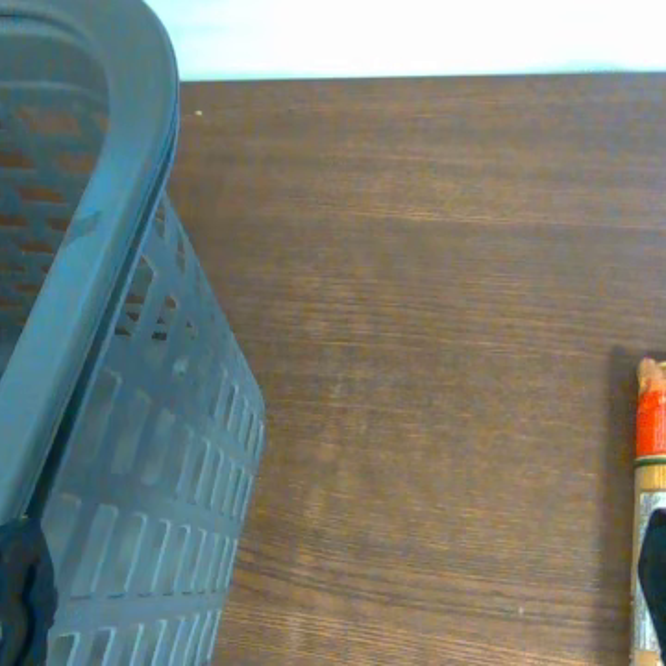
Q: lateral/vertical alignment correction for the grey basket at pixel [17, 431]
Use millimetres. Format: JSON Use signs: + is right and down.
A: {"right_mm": -67, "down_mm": -1}
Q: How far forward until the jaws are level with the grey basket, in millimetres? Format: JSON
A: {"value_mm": 30}
